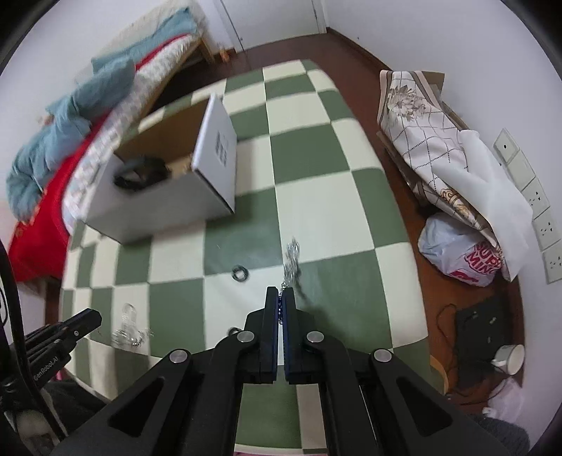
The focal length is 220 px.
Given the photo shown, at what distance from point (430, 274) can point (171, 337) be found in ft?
2.176

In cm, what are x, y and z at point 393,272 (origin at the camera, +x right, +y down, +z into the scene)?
(9.1, 2.7, 15.4)

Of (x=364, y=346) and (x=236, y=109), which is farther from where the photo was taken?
(x=236, y=109)

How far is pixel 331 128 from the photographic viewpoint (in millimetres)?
226

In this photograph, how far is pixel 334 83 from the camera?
3.233 feet

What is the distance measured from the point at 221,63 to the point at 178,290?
225.3 cm

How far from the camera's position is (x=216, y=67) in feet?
4.976

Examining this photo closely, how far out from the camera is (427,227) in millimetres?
531

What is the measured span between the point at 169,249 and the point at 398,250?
22.6cm

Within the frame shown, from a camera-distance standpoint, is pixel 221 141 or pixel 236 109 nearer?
pixel 221 141

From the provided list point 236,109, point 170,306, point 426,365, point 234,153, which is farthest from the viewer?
point 236,109

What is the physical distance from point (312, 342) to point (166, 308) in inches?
6.88

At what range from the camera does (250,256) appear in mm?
190

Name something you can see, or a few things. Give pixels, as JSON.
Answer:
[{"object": "chain", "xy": [291, 263]}]

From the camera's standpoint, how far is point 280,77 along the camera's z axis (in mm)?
305

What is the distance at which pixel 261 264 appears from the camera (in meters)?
0.185

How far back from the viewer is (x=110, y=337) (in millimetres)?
195

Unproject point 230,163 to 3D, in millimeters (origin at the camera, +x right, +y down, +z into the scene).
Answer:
(-52, -80, 220)
